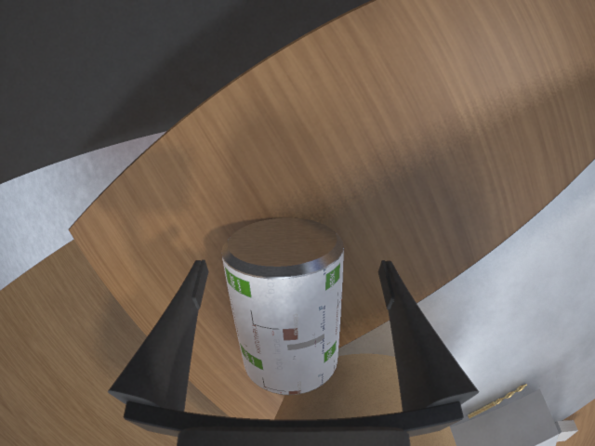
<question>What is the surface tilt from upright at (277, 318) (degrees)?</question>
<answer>86</answer>
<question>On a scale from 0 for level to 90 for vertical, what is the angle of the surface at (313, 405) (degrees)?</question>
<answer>82</answer>
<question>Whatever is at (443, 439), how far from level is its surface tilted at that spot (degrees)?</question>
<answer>82</answer>
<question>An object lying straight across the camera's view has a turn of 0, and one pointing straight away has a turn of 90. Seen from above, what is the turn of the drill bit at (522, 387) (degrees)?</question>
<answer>45</answer>
